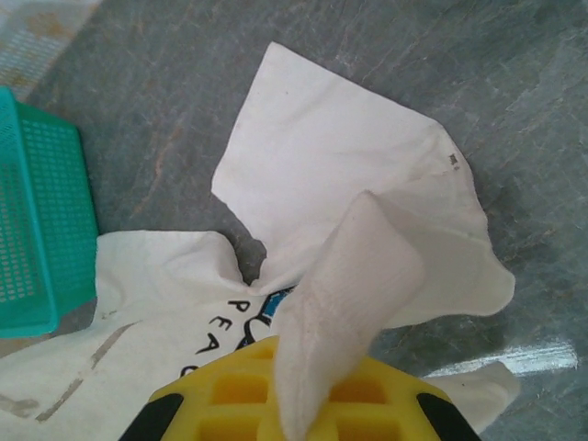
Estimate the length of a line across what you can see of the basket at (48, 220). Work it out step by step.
True size ≈ 31.9 cm
Edges: (48, 115), (48, 332)
Size in pixels = 332 - 115 = 217 px
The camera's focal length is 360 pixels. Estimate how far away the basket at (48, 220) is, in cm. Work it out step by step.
Depth = focal length × true size / size in pixels = 360 × 31.9 / 217 = 52.9 cm
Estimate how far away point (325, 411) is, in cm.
6.0
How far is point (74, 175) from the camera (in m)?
0.561
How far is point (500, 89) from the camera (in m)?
0.295
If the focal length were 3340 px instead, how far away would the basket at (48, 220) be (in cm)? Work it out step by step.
Depth = focal length × true size / size in pixels = 3340 × 31.9 / 217 = 491.0 cm
